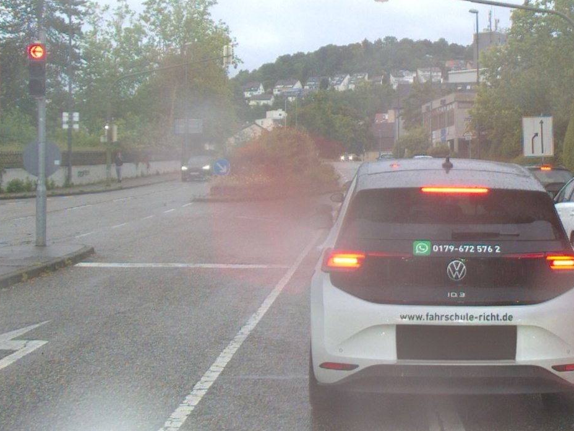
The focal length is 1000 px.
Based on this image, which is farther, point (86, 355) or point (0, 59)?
point (0, 59)

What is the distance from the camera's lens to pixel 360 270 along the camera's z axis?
589 cm

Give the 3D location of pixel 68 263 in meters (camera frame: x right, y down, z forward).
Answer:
(-3.13, 0.65, 14.98)

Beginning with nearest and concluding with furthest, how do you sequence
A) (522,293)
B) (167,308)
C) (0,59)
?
(522,293), (167,308), (0,59)

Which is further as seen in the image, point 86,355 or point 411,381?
point 86,355

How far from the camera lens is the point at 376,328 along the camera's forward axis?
225 inches

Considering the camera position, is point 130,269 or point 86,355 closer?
point 86,355

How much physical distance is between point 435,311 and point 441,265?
10.1 inches

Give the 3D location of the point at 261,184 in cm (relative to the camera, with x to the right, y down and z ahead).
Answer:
(-88, -107, 3658)

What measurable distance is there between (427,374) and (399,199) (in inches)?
38.2

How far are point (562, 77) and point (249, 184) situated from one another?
17.2m

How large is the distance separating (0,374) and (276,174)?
30.9m

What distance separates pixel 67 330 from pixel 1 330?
613mm

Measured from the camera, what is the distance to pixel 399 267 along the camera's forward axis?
577 centimetres

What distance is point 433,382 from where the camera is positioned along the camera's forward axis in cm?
566

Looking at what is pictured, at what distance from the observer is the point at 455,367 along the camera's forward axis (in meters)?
5.63

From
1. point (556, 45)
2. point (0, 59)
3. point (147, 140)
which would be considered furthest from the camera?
point (0, 59)

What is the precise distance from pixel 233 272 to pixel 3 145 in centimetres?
4208

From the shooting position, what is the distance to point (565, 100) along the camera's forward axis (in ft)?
140

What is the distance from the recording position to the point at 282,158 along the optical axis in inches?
1510

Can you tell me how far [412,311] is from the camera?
5729 mm

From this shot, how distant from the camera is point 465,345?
18.5 feet

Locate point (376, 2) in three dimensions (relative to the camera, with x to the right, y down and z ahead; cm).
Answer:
(261, -590, 2881)
